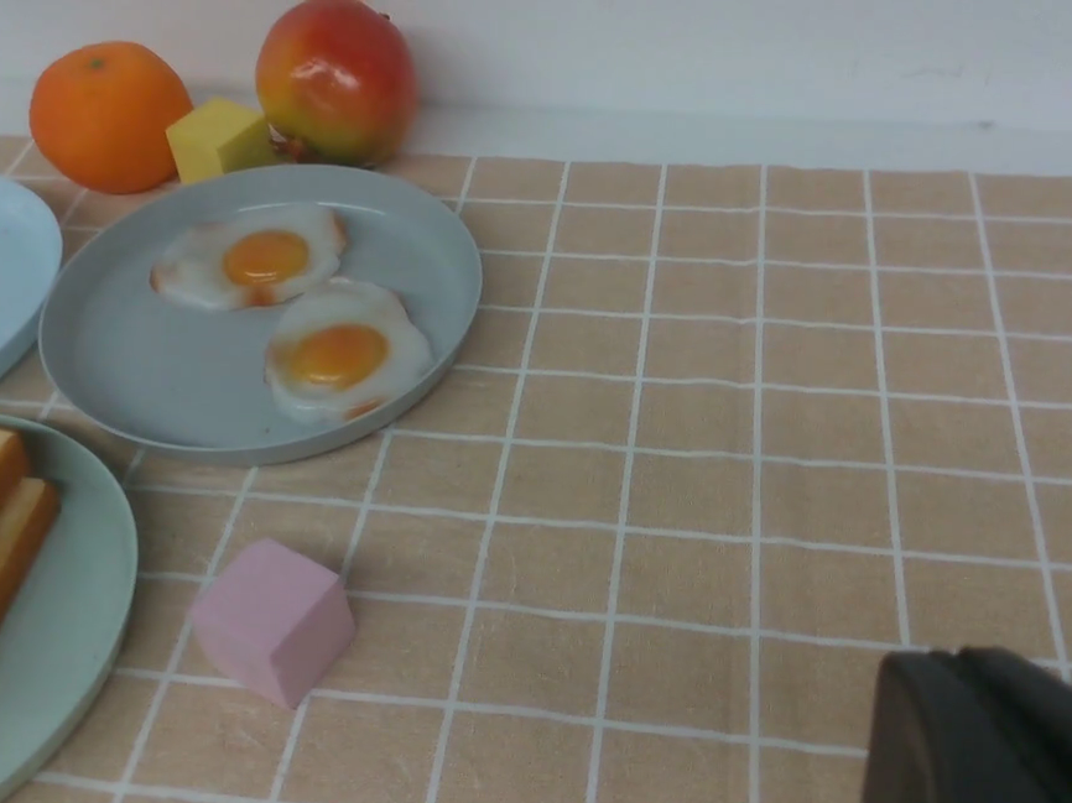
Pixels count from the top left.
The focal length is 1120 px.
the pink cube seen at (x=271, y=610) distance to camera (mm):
348
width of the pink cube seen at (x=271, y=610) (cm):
5
